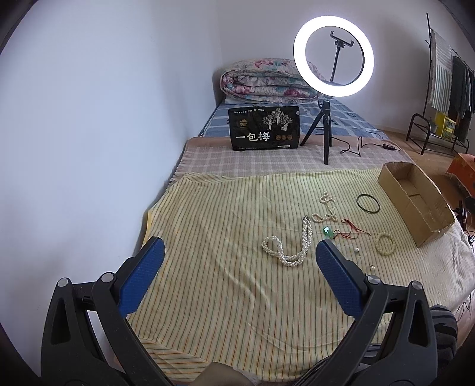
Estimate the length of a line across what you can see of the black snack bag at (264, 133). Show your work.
Physical span ≈ 14.1 cm
Edges: (263, 106), (265, 149)
Span in pixels = √((265 − 263)² + (149 − 106)²) = 43 px
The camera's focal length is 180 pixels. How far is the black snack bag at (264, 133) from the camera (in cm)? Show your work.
Distance = focal length × physical span / span in pixels = 180 × 14.1 / 43 = 59.0 cm
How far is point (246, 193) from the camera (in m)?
0.44
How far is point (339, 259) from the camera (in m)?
0.08
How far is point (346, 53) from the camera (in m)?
1.16
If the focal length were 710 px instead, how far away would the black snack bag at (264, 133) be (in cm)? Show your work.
Distance = focal length × physical span / span in pixels = 710 × 14.1 / 43 = 232.8 cm
